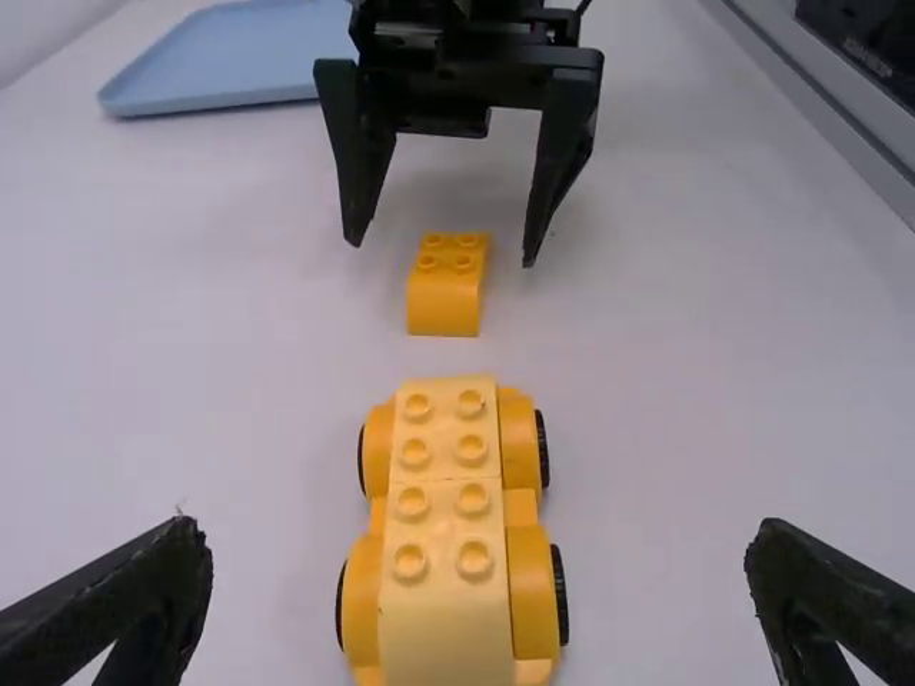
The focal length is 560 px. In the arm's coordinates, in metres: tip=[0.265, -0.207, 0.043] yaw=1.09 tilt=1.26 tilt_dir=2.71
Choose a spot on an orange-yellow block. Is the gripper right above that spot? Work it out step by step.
Orange-yellow block: pixel (446, 275)
Going straight down, the gripper lands at: (502, 642)
Gap right in the picture ~ -0.018 m
Gap up in the picture ~ 0.154 m
Picture right, in the arm's axes = (cos(yaw), sin(yaw)) = (cos(1.09), sin(1.09)) = (0.462, 0.887)
Picture up, in the arm's axes = (-sin(yaw), cos(yaw)) = (-0.887, 0.462)
Move = gap right * picture right + gap up * picture up = -0.018 * (0.462, 0.887) + 0.154 * (-0.887, 0.462) = (-0.145, 0.055) m
Goal = tip + move = (0.265, -0.207) + (-0.145, 0.055) = (0.120, -0.152) m
Distance to move = sqrt((-0.145)**2 + 0.055**2) = 0.155 m
Lined up (within 0.02 m)? 0.155 >= 0.02, so no
